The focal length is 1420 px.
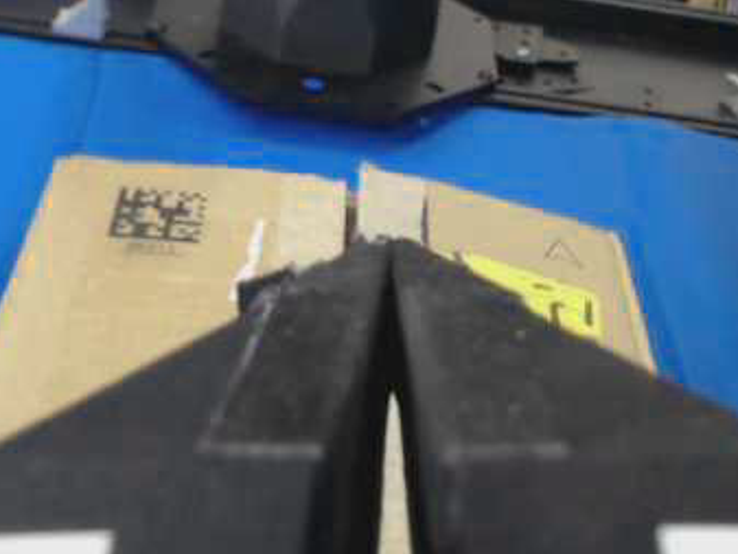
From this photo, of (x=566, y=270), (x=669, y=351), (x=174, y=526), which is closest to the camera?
(x=174, y=526)

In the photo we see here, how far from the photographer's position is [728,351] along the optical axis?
661mm

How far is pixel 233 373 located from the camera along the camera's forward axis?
11.3 centimetres

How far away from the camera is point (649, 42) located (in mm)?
961

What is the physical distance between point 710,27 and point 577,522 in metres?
0.930

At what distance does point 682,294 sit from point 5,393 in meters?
0.391

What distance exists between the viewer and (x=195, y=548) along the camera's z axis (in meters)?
0.086

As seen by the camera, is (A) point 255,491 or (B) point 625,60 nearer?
(A) point 255,491

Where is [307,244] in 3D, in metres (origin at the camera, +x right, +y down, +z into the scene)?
(-0.021, -0.011, 0.481)

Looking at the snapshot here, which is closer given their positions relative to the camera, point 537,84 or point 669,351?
point 669,351

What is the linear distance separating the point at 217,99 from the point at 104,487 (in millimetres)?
702

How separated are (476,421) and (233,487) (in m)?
0.018

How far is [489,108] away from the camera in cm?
82.9

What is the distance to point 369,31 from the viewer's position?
30.79 inches

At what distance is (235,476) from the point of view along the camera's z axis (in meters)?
0.094

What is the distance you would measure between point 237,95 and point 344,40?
69 millimetres

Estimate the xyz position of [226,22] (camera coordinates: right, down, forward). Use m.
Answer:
(-0.082, -0.146, 0.812)

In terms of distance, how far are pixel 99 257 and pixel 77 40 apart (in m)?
0.381

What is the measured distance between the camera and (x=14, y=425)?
39.1 centimetres

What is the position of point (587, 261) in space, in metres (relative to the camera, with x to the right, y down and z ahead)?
(0.078, -0.006, 0.507)

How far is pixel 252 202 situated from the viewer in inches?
19.67

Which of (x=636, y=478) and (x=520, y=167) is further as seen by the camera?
(x=520, y=167)

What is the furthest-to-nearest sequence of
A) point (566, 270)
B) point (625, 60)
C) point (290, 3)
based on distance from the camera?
point (625, 60), point (290, 3), point (566, 270)
